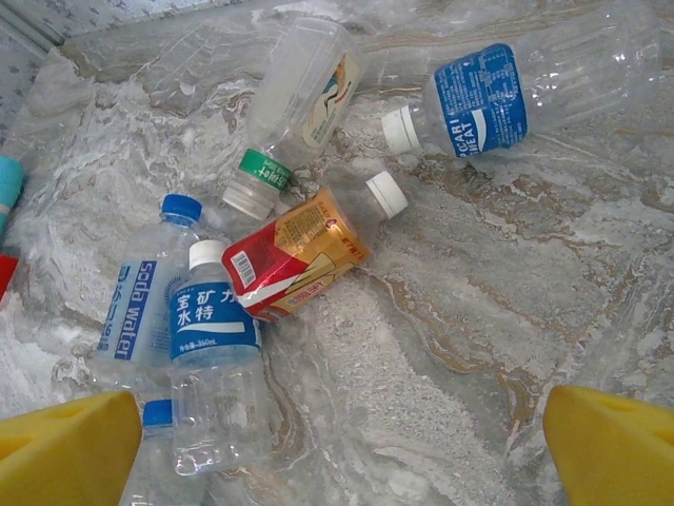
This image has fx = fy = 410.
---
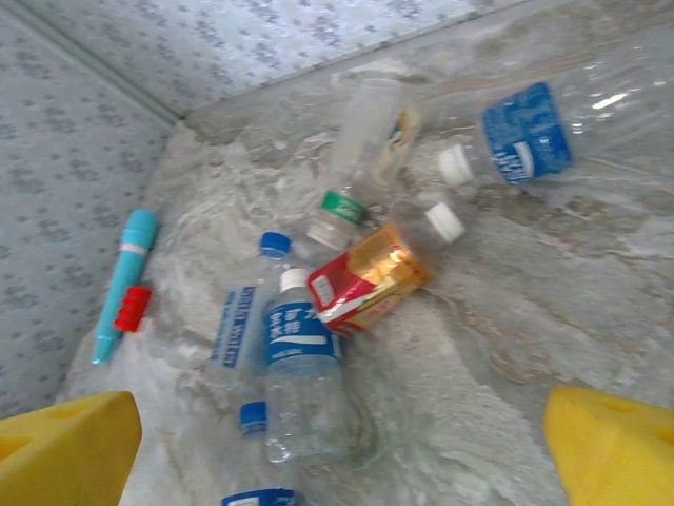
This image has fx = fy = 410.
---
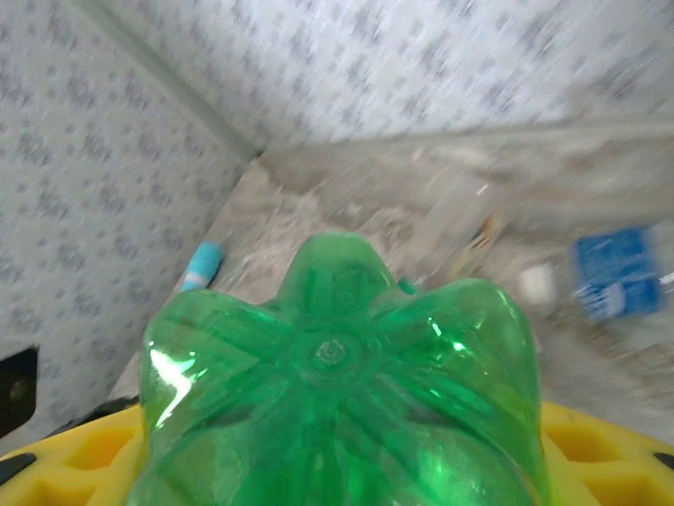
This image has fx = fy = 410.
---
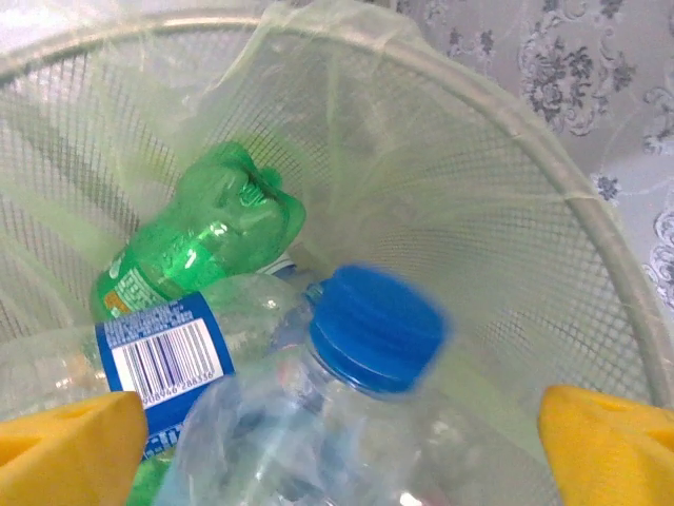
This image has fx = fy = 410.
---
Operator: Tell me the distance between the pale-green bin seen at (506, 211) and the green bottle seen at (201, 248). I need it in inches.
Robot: Close to 5.2 inches.
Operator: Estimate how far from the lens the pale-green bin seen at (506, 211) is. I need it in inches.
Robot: Estimated at 5.6 inches.
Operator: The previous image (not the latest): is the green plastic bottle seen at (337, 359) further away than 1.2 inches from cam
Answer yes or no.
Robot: Yes.
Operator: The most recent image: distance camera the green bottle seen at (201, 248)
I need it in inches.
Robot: 7.6 inches, roughly.
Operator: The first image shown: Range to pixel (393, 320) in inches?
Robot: Estimated at 11.3 inches.
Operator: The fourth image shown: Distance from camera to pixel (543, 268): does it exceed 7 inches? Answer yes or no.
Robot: No.
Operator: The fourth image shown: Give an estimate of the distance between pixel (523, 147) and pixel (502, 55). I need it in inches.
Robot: About 6.0 inches.
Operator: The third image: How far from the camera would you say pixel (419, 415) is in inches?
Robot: Roughly 2.6 inches.
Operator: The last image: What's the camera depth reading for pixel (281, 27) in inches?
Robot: Roughly 5.9 inches from the viewpoint.
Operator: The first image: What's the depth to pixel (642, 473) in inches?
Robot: About 2.6 inches from the camera.
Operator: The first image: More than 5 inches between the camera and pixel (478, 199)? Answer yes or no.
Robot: Yes.
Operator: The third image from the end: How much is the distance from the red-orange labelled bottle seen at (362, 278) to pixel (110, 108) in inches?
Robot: Roughly 26.5 inches.
